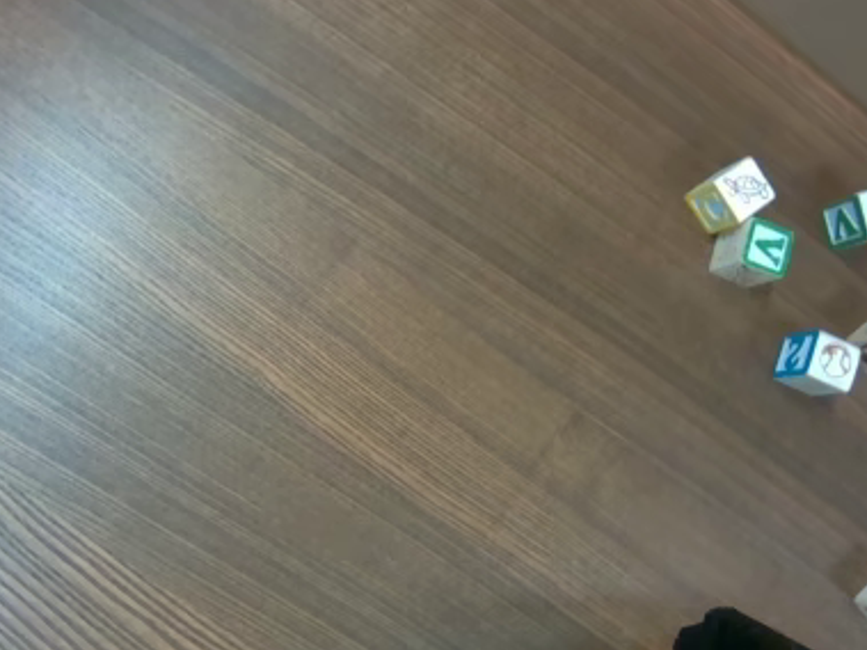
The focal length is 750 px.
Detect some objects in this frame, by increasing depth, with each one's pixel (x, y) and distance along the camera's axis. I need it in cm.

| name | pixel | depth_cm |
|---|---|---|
| wooden alphabet block | [760, 250] | 44.2 |
| wooden alphabet block | [813, 362] | 44.3 |
| wooden alphabet block | [733, 195] | 44.4 |

